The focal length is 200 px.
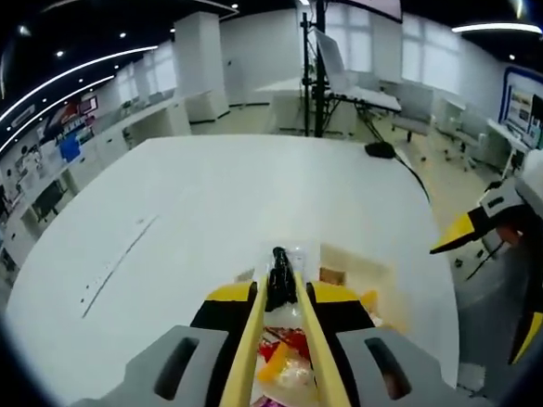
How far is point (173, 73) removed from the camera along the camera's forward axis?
3.480 meters

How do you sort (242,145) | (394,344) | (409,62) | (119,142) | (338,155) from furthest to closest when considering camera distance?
1. (409,62)
2. (119,142)
3. (242,145)
4. (338,155)
5. (394,344)

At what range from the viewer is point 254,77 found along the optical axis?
3.781 m

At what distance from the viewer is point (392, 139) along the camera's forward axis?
2.349 m

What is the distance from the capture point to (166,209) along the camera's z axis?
0.394 m

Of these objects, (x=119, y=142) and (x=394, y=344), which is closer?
(x=394, y=344)

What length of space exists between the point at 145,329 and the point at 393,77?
4.753 meters

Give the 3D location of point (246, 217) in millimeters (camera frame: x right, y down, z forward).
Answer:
(-46, 25, 355)

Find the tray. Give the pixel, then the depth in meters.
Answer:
[376, 276], 0.215 meters

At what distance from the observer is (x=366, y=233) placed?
29.6cm

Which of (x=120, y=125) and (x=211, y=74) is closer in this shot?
(x=120, y=125)

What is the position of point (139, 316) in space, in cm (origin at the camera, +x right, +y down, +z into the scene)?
(-19.7, 16.9, 20.6)

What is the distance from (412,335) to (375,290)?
0.286 feet

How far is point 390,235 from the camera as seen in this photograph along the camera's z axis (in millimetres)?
285

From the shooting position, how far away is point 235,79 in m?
3.899

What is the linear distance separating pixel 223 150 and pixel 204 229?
1.118 ft

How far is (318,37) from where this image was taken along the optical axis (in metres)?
0.481

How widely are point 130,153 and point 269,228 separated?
0.869 meters
